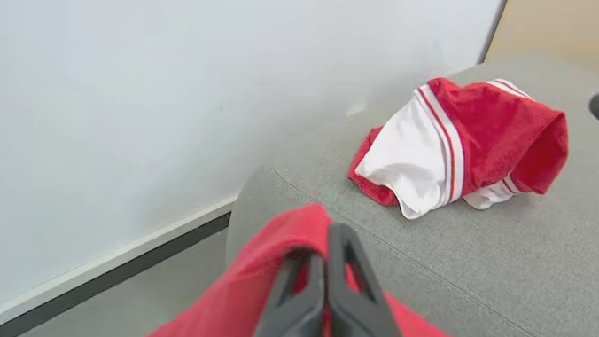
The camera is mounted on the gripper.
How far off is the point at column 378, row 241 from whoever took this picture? about 460 millimetres
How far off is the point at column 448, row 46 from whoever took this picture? about 1388 millimetres
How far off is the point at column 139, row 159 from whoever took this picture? about 686 millimetres
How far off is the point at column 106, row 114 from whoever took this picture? about 609 millimetres
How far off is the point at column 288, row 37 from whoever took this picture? about 817 millimetres
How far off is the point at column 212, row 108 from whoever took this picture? about 755 millimetres
